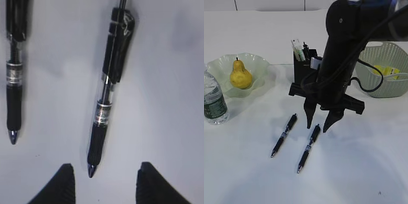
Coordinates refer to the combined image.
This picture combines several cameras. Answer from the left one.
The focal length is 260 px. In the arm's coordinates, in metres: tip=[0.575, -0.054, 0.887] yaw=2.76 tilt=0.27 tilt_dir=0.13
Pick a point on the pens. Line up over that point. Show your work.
Pens: pixel (105, 100)
Where the gripper would land: (129, 91)
Gap right in the image ≈ -0.017 m
Gap up in the image ≈ -0.004 m
Image right, in the arm's axes = (cos(yaw), sin(yaw)) = (cos(2.76), sin(2.76)) = (-0.928, 0.372)
Image up, in the arm's axes = (-sin(yaw), cos(yaw)) = (-0.372, -0.928)
Move = gap right × image right + gap up × image up = -0.017 × (-0.928, 0.372) + (-0.004) × (-0.372, -0.928) = (0.017, -0.003) m
Target = tip + move = (0.575, -0.054) + (0.017, -0.003) = (0.592, -0.057) m
Length of the move = √(0.017² + (-0.003)²) = 0.017 m
Lined up before moving (within 0.02 m)? 0.017 < 0.02, so yes
